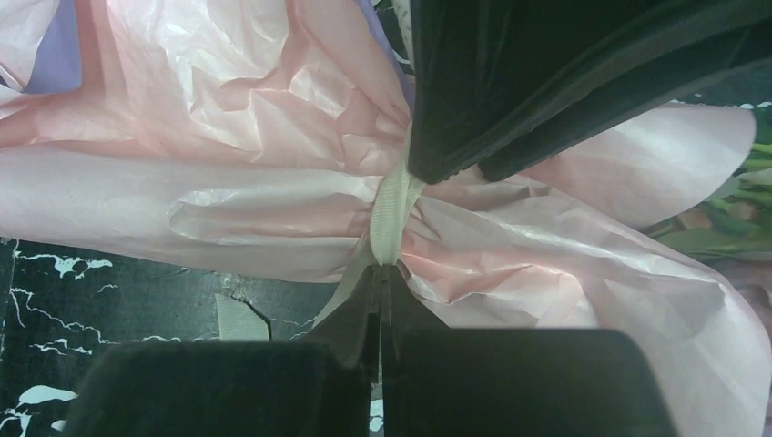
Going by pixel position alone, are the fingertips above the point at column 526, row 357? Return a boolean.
true
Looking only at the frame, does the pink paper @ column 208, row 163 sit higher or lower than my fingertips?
higher
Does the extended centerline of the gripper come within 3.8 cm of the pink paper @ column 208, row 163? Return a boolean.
false
